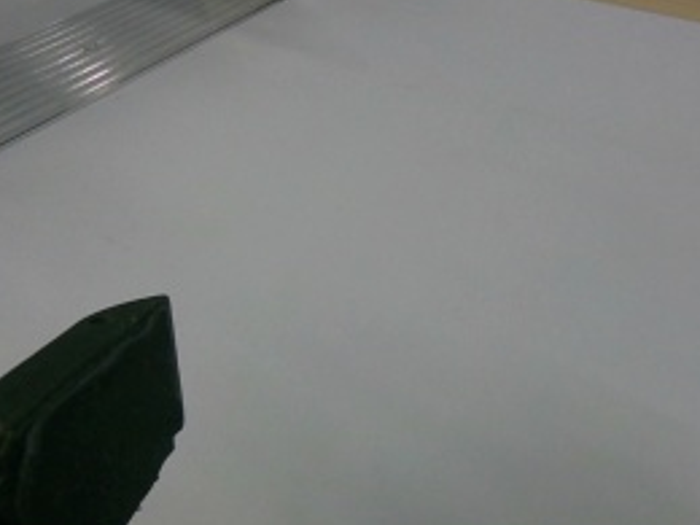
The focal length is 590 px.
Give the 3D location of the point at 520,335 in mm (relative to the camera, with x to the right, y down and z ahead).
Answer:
(57, 24, 188)

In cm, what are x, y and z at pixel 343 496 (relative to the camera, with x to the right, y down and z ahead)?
(-0.1, 6.4, 15.8)

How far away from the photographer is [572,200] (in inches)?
9.04

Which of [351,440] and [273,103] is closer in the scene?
[351,440]

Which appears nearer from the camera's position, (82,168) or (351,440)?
(351,440)

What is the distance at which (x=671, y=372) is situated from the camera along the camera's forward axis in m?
0.171

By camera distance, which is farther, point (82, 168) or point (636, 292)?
point (82, 168)

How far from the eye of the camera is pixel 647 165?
0.240 m

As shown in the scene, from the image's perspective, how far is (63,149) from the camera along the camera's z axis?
0.943ft

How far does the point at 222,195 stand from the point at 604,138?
0.557ft

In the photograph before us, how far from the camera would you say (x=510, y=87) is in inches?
11.45

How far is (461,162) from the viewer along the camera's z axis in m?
0.253

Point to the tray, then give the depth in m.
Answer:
(41, 79), 0.335 m

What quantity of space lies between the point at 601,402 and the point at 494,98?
6.73 inches

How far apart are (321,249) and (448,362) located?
0.069m

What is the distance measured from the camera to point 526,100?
282mm

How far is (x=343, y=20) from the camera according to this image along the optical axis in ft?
1.174

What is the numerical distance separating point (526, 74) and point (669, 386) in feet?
0.618
